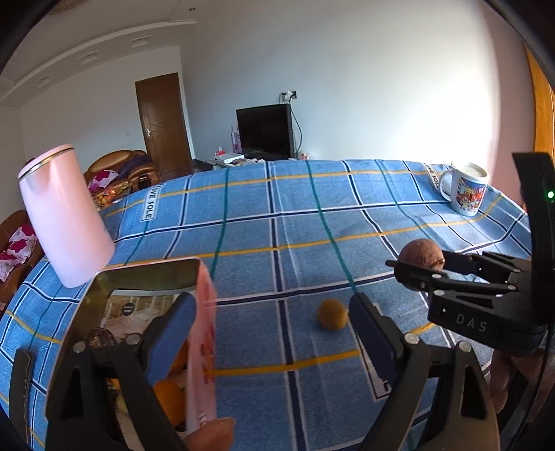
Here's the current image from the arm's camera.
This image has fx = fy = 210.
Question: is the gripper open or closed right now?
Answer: Open

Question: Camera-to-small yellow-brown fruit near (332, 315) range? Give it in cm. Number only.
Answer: 16

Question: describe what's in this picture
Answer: A gripper reaches over a blue plaid cloth with small round items on it, a box of items and a pink cylinder on the left, a mug at the far right, and a monitor and door in the background.

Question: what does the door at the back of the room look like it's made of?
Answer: It looks like brown wood.

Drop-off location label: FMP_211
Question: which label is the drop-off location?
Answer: FMP_211

